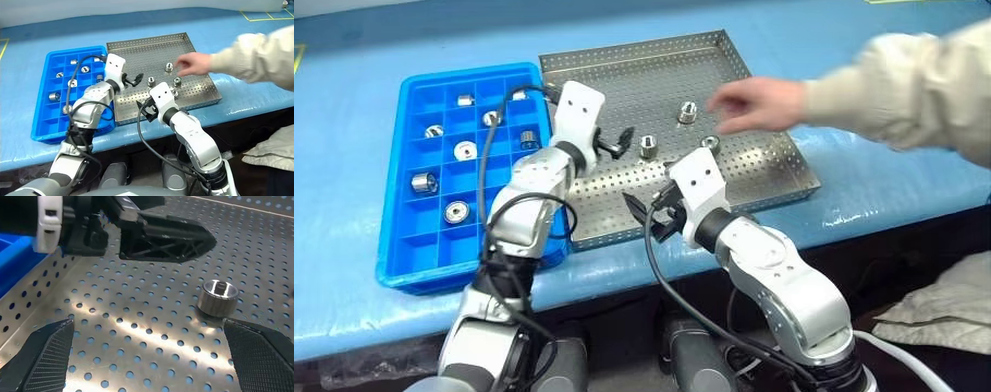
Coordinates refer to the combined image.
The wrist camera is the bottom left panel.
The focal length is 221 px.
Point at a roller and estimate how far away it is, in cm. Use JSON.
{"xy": [217, 297], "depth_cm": 21.2}
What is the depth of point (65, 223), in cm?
12.8
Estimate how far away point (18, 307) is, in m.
0.207
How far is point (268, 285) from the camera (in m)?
0.267
